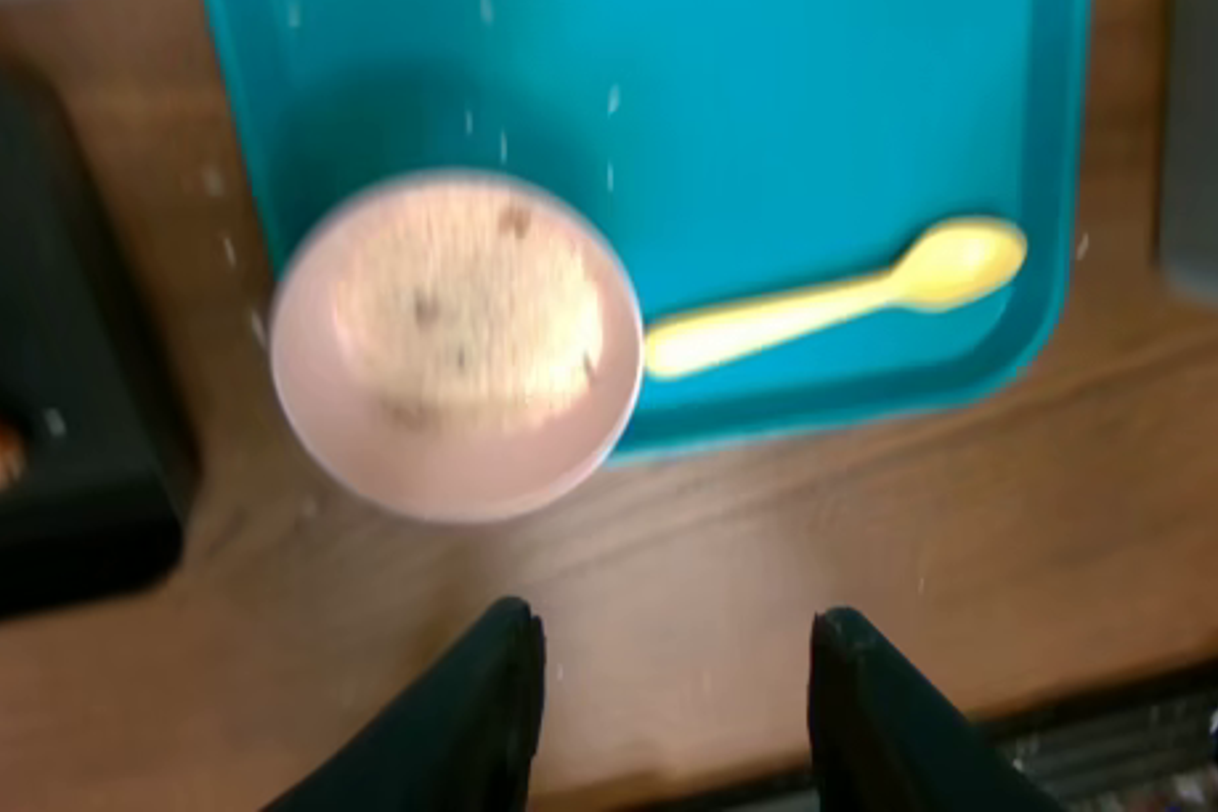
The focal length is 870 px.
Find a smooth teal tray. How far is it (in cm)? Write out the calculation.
Pixel: (749, 43)
Edges: (245, 155), (1076, 155)
Apparent span = 1076 - 245 = 831 px
Real span: about 30.4 cm
Distance = focal length * real span / apparent span = 870 * 30.4 / 831 = 31.8 cm
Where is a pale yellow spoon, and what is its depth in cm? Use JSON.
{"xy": [961, 264], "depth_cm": 34.6}
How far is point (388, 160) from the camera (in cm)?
30.1
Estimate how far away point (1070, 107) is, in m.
0.332
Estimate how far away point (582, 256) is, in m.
0.293
